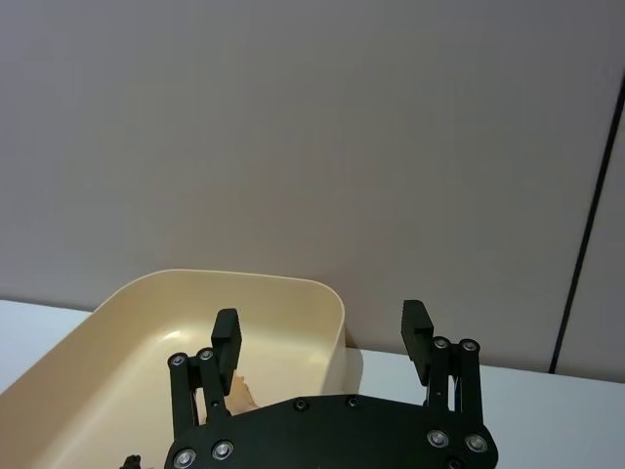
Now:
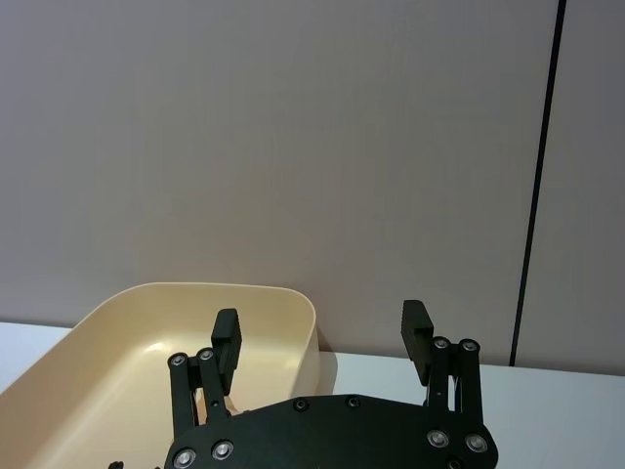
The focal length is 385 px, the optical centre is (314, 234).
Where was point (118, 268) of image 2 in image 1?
[137, 253]
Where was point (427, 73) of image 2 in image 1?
[484, 49]
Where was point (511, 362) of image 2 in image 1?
[551, 369]
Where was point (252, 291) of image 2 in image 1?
[276, 282]
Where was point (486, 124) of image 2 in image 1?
[548, 108]
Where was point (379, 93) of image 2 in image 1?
[428, 71]
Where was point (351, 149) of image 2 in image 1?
[392, 132]
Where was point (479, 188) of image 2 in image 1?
[534, 179]
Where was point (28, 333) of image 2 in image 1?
[47, 315]
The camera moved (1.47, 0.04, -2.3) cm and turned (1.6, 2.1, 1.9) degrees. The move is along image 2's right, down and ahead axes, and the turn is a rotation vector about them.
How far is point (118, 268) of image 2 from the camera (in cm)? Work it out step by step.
In image 1: (137, 253)
Lens distortion: small
Without the rotation = (137, 253) rotated by (-1.6, -2.1, -1.9) degrees = (120, 270)
Shift in x = 120 - 118 = 2 px, too small to triangulate
Depth by eye: about 43.7 cm
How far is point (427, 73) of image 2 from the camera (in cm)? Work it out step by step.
In image 1: (484, 49)
Lens distortion: small
Without the rotation = (484, 49) rotated by (-1.6, -2.1, -1.9) degrees = (460, 60)
Shift in x = 460 - 427 = 33 px
Pixels from centre = 460 - 314 = 146 px
Depth = (focal length * move right - pixels from centre * move ahead) / shift = (385 * 1.47 - 146 * (-2.3)) / 33 = (565.95 - (-335.8)) / 33 = 901.75 / 33 = 27.3 cm
